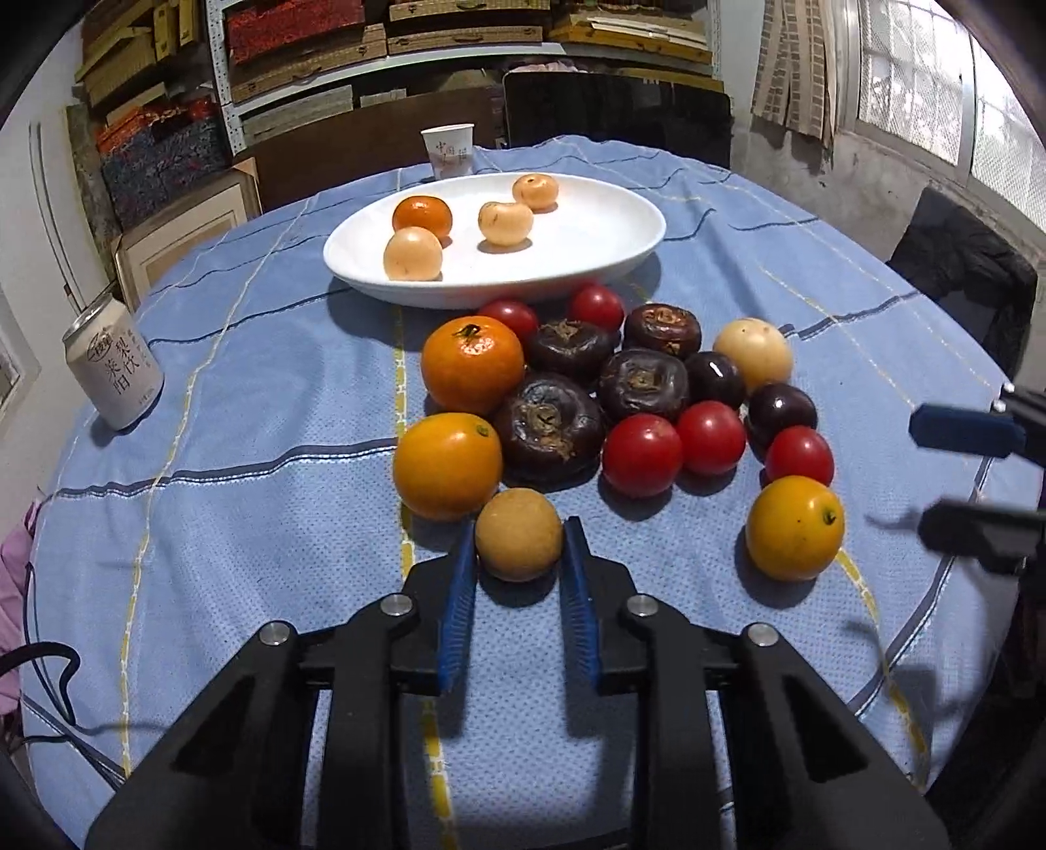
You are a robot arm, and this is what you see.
1. Exceeds 0.02 m in width: the orange near (470, 358)?
Yes
2. Hey, how wide's the round brown fruit near (517, 526)?
About 0.026 m across.
3. What's farther from the viewpoint: the paper cup near (448, 146) or the white plate near (601, 231)?
The paper cup, I'd say.
